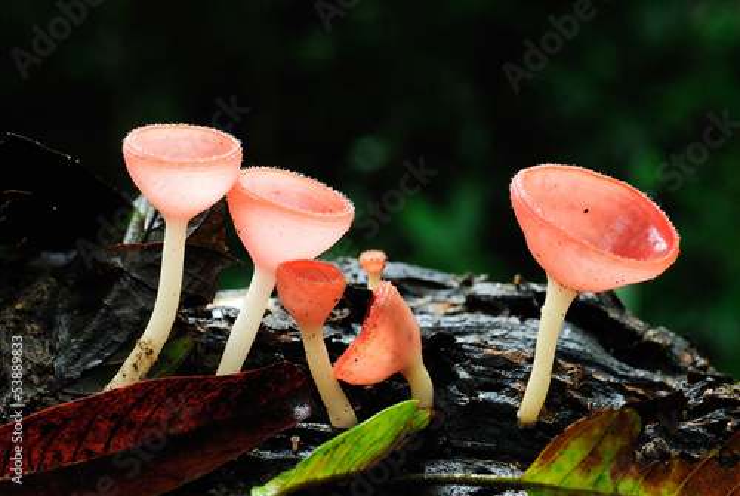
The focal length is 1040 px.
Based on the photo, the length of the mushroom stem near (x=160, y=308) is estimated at 2.9 cm.
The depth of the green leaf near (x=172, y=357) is 18.5 cm.
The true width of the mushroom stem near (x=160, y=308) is 0.4 cm.
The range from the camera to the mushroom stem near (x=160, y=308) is 17.5 cm.
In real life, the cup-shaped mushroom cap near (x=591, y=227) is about 3.0 cm long.
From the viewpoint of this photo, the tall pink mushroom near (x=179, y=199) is 16.3 cm away.
